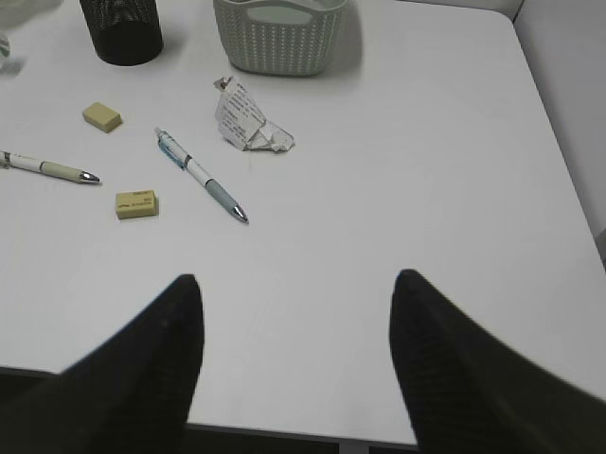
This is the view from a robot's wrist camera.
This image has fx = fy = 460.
Q1. From the wrist camera's view, which side of the pen at (167, 144) faces toward the gripper: left or right?
A1. Right.

Q2. If the camera were level and pointing due north, would the pen at (167, 144) be toward the west or east?
A2. West.

